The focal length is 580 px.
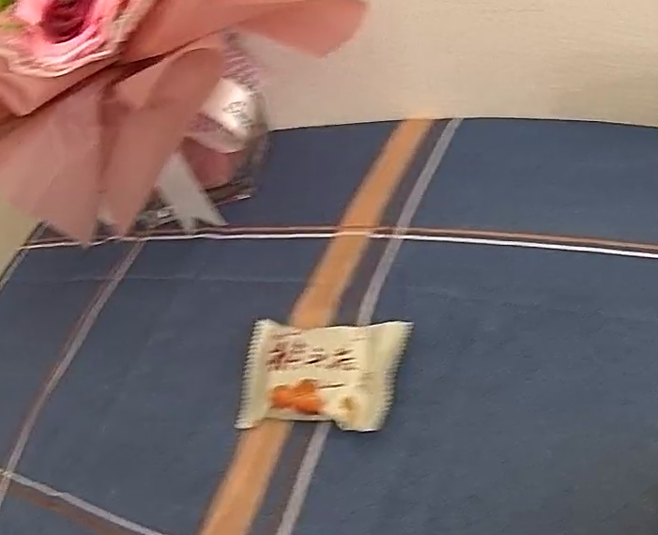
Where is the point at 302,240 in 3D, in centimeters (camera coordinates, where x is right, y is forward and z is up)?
(-1.9, 40.7, 1.9)

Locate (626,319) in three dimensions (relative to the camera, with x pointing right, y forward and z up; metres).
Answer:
(0.157, 0.277, -0.024)

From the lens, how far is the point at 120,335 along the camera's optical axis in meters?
0.41

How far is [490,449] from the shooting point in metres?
0.25

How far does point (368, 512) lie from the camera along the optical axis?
250mm

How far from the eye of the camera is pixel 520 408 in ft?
0.86

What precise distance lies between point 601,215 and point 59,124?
348 millimetres

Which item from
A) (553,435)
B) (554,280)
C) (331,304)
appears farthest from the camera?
(331,304)

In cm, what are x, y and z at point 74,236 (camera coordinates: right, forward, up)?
(-17.3, 36.5, 2.9)

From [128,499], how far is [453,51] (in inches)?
15.37

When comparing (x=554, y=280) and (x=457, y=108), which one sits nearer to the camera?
(x=554, y=280)

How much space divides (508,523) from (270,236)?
0.27 m

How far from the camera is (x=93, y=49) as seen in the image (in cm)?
29.7

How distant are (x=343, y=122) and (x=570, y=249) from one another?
0.27 metres

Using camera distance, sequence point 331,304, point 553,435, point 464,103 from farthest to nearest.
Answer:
1. point 464,103
2. point 331,304
3. point 553,435

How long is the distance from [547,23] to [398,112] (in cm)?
15.0

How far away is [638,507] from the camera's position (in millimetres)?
207

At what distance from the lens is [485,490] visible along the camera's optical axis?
0.782 feet

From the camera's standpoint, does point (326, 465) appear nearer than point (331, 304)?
Yes

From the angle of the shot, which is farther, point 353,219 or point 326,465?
point 353,219

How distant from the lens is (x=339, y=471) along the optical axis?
0.27m

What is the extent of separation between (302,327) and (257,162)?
0.21m

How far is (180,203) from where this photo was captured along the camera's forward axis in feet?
1.39
